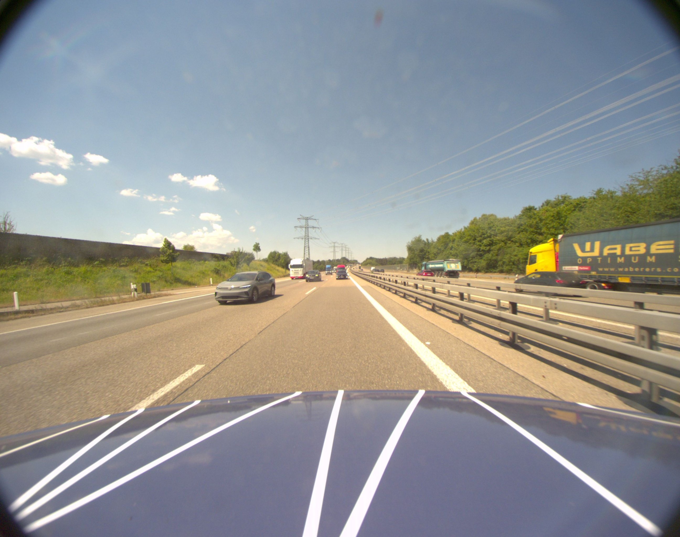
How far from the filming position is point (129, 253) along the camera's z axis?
3059cm

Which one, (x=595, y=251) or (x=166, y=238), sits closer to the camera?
(x=595, y=251)

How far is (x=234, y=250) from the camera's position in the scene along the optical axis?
1825 inches

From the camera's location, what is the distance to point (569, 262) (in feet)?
53.0

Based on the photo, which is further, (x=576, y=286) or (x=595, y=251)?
(x=595, y=251)

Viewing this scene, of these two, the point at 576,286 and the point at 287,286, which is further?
the point at 287,286

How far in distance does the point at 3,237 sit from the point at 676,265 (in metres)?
44.5

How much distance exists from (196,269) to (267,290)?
103 feet

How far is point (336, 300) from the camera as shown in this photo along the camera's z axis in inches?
503

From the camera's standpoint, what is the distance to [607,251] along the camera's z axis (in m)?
13.8

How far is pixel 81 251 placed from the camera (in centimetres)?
2542

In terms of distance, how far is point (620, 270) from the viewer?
43.2ft

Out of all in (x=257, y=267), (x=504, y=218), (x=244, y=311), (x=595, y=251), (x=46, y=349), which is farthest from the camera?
(x=504, y=218)

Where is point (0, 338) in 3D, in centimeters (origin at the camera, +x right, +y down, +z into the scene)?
(-1006, 197, 704)

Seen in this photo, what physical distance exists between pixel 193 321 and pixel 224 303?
3655mm

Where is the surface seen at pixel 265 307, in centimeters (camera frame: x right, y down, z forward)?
(-356, 171, 1115)

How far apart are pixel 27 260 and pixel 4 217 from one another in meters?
7.48

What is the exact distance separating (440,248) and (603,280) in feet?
210

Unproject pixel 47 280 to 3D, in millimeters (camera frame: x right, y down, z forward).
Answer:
(-24932, 794, 20244)

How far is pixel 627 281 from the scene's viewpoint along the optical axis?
1268cm

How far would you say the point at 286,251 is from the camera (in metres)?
73.4

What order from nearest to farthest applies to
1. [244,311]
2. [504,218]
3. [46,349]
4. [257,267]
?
[46,349]
[244,311]
[257,267]
[504,218]

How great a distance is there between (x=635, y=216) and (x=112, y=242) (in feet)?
198
